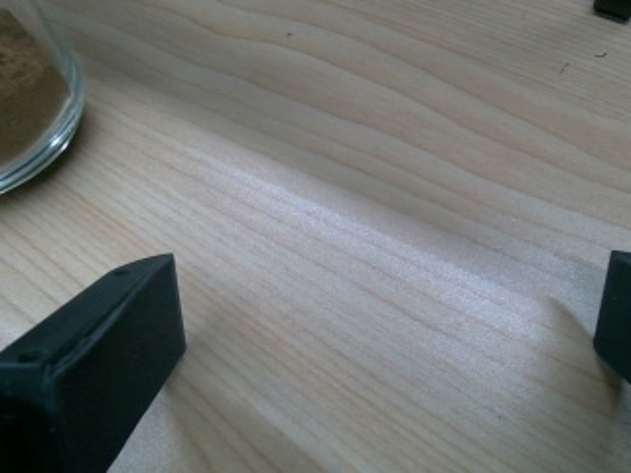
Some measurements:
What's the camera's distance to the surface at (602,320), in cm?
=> 8.5 centimeters
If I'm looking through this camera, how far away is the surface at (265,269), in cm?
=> 11.3 centimeters
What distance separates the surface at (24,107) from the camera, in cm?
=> 11.5 centimeters
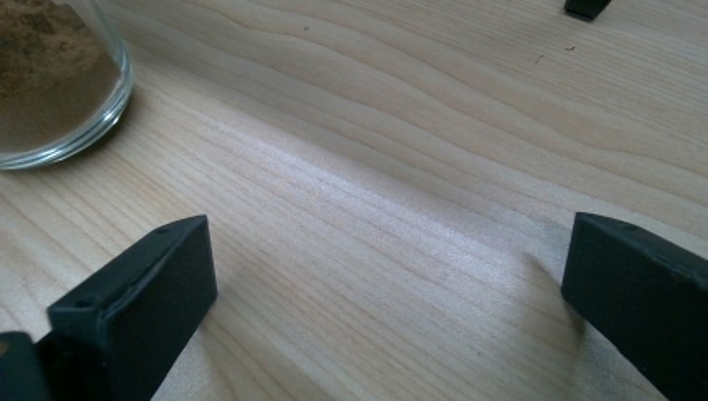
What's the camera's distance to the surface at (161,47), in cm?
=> 14.8 centimeters
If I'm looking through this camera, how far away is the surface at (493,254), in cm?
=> 10.8 centimeters
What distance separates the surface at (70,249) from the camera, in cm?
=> 10.8 centimeters
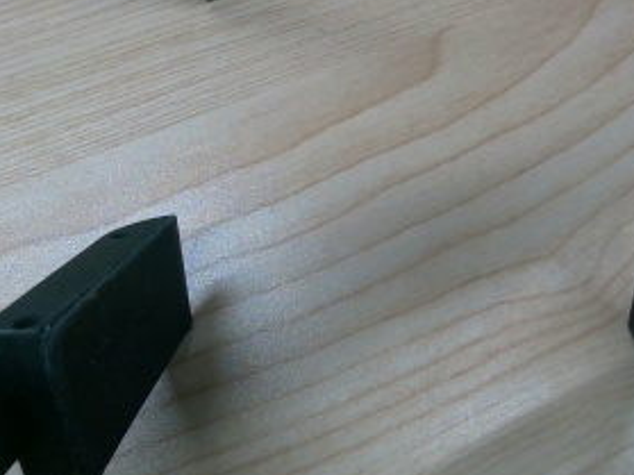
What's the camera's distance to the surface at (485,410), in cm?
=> 11.0 centimeters
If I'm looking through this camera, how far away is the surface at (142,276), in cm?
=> 8.3 centimeters
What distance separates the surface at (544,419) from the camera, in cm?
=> 10.8 centimeters
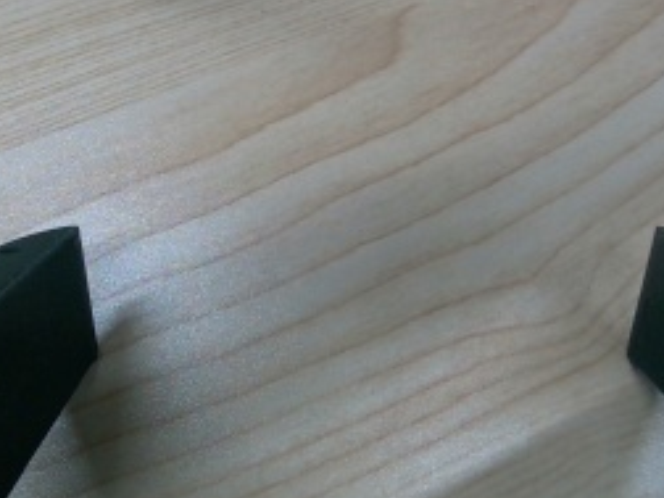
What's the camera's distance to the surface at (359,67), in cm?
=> 15.5 centimeters
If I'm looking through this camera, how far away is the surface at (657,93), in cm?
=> 15.6 centimeters
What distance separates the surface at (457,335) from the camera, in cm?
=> 12.4 centimeters
